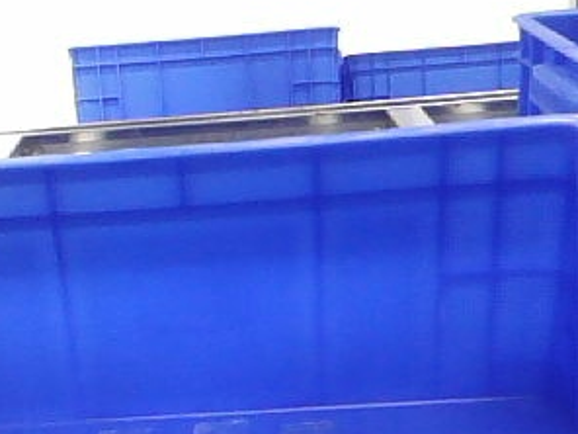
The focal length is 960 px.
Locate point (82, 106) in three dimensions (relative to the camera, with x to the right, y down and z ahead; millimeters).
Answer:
(-334, -180, 1553)

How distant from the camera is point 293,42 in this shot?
1.59 m

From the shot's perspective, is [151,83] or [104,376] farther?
[151,83]

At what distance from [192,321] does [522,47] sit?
41.2 centimetres

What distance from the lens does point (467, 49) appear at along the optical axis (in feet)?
6.51

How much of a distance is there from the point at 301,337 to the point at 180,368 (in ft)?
0.23

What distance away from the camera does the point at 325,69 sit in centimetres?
160.3

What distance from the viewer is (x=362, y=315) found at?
533 millimetres

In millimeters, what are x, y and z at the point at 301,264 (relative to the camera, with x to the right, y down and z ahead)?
(7, 26, 521)

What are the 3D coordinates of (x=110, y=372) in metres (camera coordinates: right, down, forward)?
(-0.101, 0.088, 0.533)

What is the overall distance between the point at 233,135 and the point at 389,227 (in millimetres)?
690

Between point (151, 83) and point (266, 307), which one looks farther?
point (151, 83)

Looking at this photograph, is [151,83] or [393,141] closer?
[393,141]

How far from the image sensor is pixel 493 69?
1994 mm

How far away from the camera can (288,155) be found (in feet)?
1.64

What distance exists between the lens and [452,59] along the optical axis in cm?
197.4

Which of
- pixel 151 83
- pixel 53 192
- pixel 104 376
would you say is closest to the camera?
pixel 53 192

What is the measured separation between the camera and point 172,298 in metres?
0.52

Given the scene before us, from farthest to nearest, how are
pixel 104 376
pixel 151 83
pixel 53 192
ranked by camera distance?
pixel 151 83
pixel 104 376
pixel 53 192

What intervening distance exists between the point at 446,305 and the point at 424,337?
2.1 cm

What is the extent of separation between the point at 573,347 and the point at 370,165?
0.14 m

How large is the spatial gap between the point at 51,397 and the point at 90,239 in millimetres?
101

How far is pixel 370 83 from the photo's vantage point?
192.8 cm
